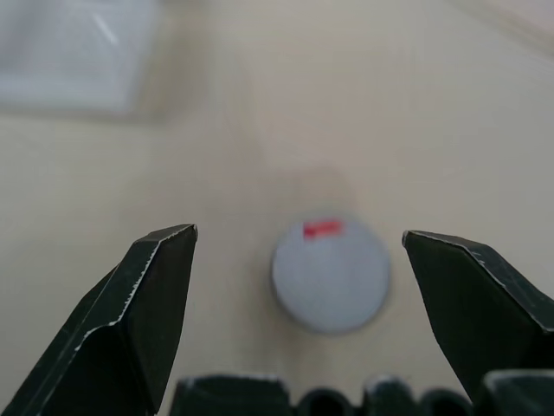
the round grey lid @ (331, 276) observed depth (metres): 0.129
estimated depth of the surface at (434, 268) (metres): 0.085
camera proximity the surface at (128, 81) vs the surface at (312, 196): surface at (312, 196)
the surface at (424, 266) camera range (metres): 0.091
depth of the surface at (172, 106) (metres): 0.164
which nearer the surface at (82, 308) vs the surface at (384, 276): surface at (82, 308)
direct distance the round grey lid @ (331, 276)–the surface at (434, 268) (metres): 0.048
